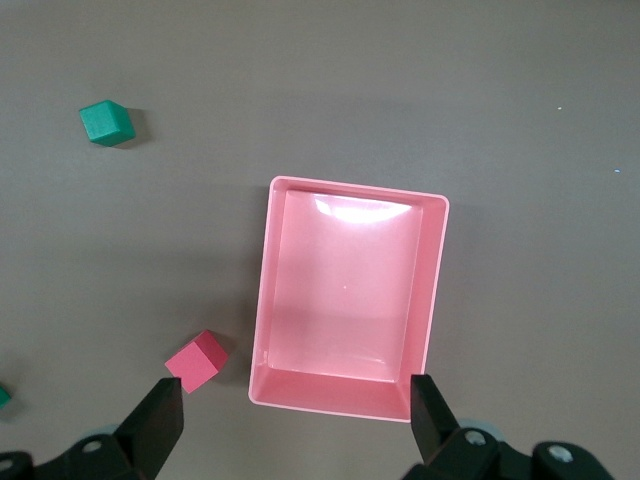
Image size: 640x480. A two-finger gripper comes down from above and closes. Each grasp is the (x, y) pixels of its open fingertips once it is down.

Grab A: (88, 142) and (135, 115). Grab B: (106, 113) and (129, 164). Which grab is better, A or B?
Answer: A

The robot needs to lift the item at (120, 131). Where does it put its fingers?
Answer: [[104, 97], [124, 149]]

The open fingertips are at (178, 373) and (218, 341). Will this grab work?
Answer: Yes

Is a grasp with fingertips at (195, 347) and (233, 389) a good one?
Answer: No

